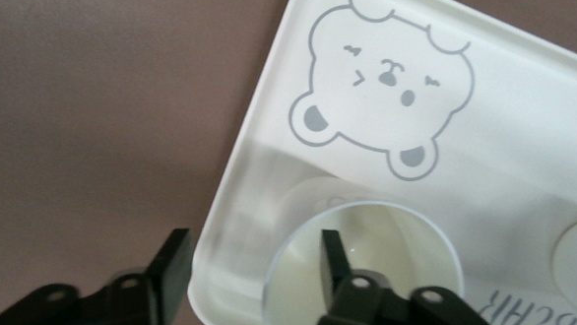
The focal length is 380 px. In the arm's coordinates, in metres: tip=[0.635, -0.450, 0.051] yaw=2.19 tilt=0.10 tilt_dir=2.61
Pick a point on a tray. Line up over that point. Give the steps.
Tray: pixel (454, 112)
Going straight down, the gripper lands at: (252, 221)
Error right in the image: about 0.121 m
Error up in the image: about 0.060 m
Image right, in the arm's axes = (cos(yaw), sin(yaw)) = (cos(2.19), sin(2.19)) = (-0.580, 0.814)
Image up, in the arm's axes = (-sin(yaw), cos(yaw)) = (-0.814, -0.580)
Move = error right * image right + error up * image up = 0.121 * (-0.580, 0.814) + 0.060 * (-0.814, -0.580) = (-0.119, 0.064) m
Goal = tip + move = (0.635, -0.450) + (-0.119, 0.064) = (0.516, -0.386) m
Distance to move = sqrt((-0.119)^2 + 0.064^2) = 0.135 m
Lined up to begin with (within 0.02 m)? 0.135 >= 0.02, so no
